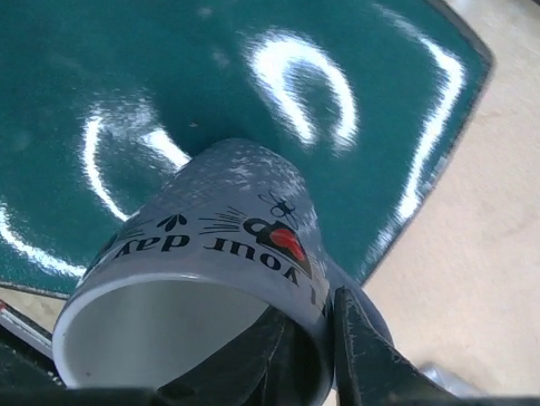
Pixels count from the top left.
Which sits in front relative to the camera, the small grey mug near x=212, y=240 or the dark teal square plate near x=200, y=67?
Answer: small grey mug
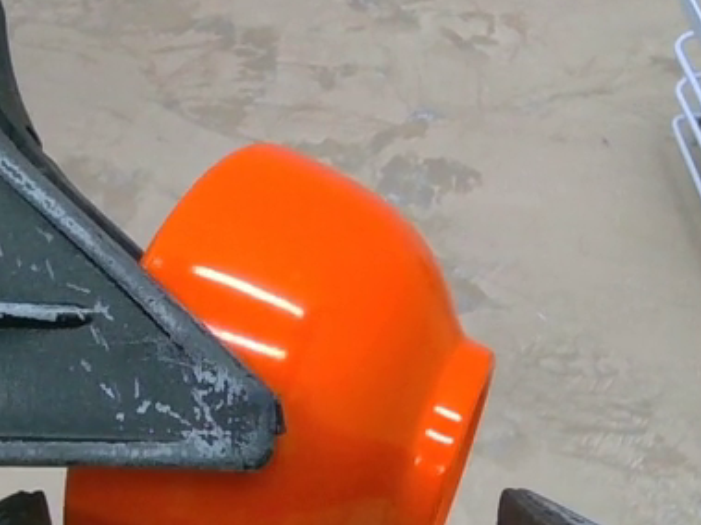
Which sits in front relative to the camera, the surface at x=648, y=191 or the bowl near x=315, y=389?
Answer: bowl near x=315, y=389
